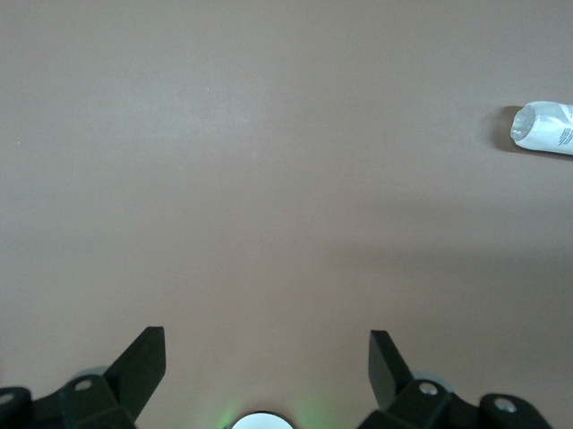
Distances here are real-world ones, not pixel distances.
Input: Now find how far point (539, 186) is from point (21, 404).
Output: 741 mm
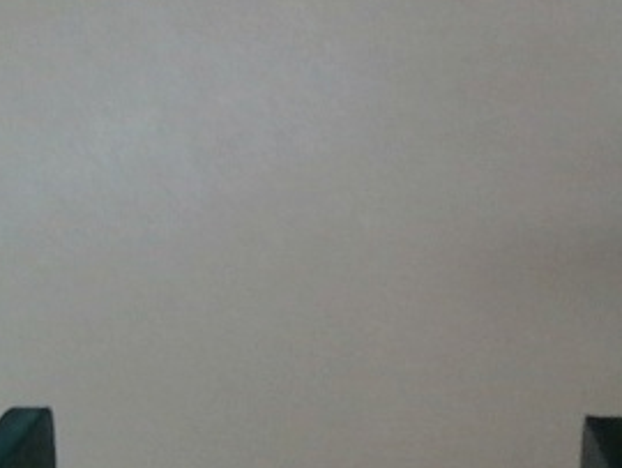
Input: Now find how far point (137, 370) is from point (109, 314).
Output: 47 mm
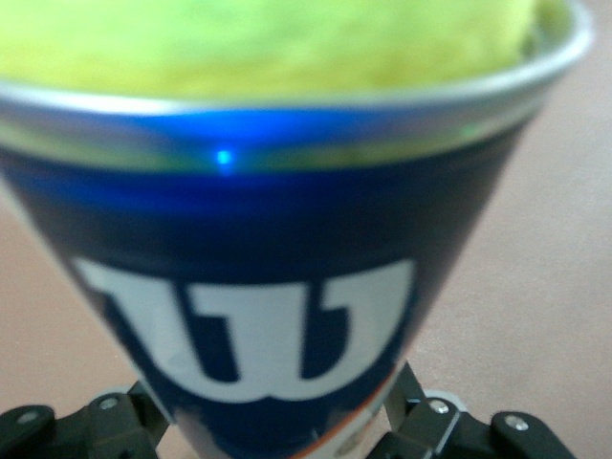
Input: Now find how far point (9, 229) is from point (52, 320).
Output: 118 mm
